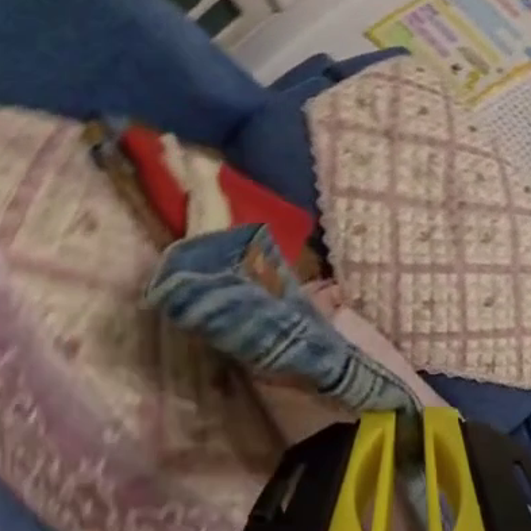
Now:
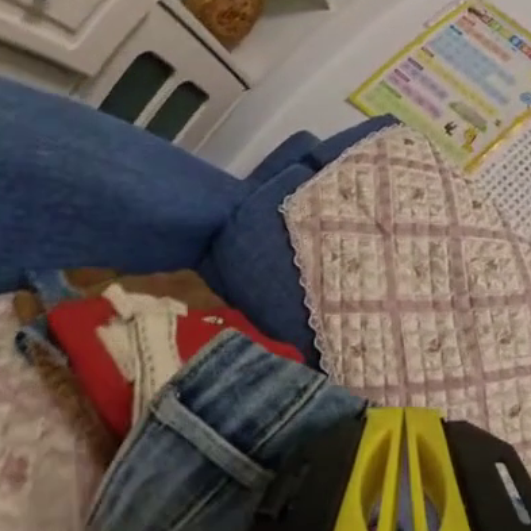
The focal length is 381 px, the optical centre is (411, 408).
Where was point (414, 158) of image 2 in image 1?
[423, 83]
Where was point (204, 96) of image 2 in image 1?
[238, 12]
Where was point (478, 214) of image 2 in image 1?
[473, 136]
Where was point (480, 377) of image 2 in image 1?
[461, 267]
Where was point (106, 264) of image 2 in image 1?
[156, 123]
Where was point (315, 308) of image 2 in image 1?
[325, 191]
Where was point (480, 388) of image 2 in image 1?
[460, 276]
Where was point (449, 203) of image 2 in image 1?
[449, 123]
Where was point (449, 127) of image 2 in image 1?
[454, 67]
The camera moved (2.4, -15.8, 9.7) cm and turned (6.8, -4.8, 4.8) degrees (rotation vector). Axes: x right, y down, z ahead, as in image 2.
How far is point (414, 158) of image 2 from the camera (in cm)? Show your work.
In image 1: (423, 83)
Lens distortion: too large to triangulate
Depth ≈ 68.3 cm
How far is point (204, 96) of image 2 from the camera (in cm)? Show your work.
In image 1: (238, 12)
Lens distortion: too large to triangulate
Depth ≈ 66.3 cm
